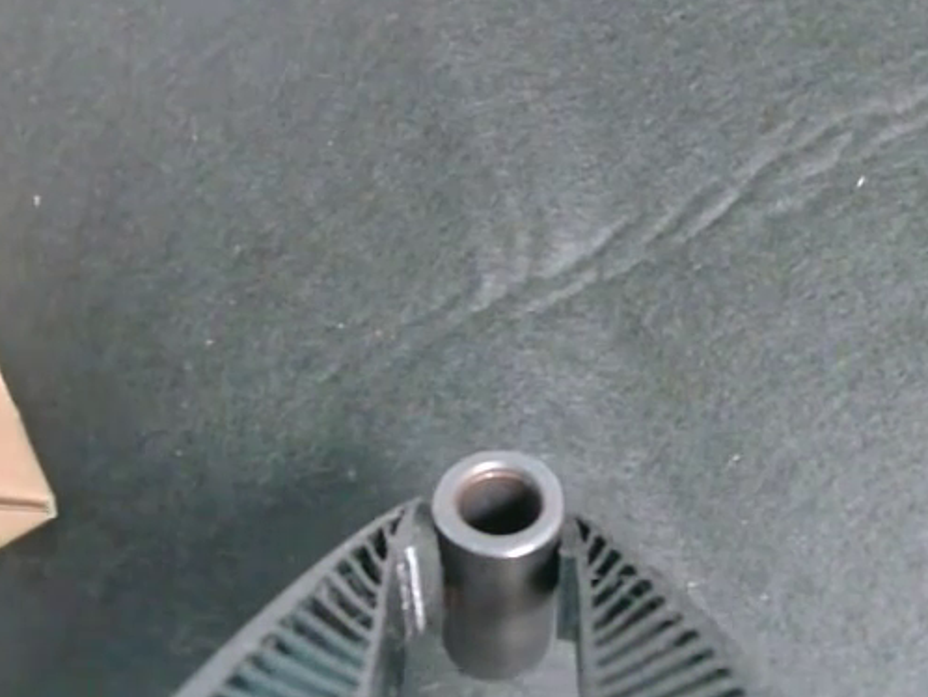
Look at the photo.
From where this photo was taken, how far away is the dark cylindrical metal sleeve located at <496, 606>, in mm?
127 mm
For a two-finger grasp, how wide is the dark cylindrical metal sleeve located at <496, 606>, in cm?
1.7 cm
